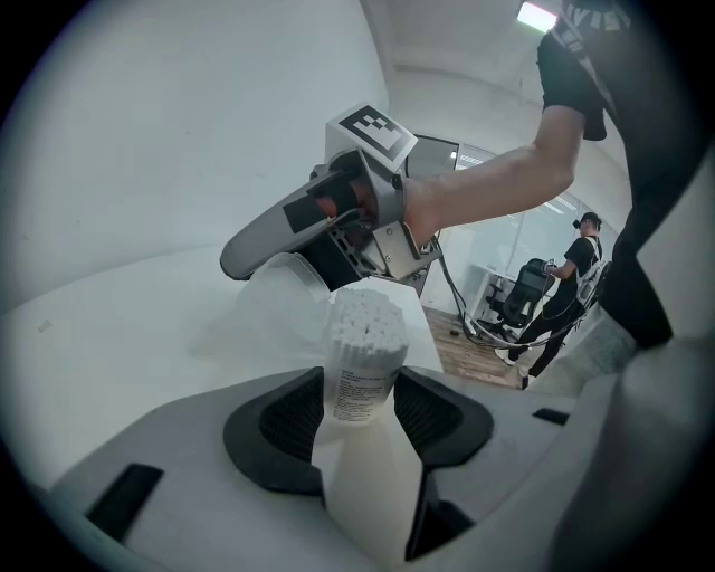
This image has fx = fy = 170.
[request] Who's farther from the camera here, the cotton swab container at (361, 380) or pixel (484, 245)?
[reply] pixel (484, 245)
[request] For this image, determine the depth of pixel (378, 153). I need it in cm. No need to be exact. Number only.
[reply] 10
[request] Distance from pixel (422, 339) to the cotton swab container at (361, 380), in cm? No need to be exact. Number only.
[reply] 16
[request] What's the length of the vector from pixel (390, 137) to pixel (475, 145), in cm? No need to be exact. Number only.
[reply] 297
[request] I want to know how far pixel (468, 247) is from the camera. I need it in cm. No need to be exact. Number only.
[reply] 206
